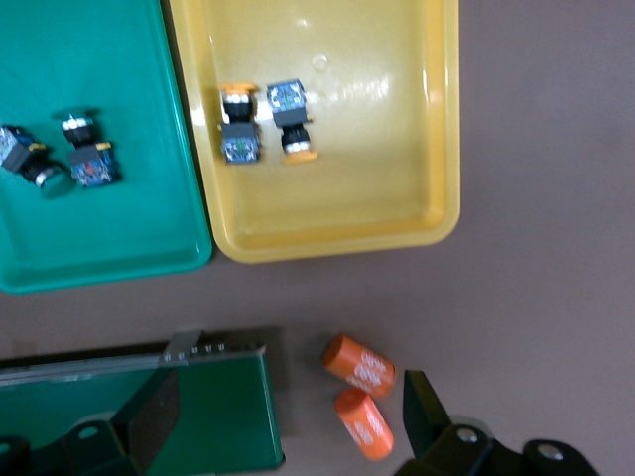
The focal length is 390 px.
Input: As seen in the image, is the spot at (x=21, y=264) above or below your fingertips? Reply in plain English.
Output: The spot at (x=21, y=264) appears above the fingertips in the image.
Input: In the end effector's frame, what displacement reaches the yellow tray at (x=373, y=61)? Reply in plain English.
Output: Should be 2.7 inches to the right, 8.4 inches up and 10.0 inches forward.
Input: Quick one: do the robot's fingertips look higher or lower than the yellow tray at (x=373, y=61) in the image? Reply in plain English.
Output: In the image, the robot's fingertips appear lower than the yellow tray at (x=373, y=61).
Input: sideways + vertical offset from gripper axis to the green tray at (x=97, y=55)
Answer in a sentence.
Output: Jog 8.3 inches to the left and 8.6 inches up.
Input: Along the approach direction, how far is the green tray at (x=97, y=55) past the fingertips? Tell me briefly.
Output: Around 9.8 inches to go.
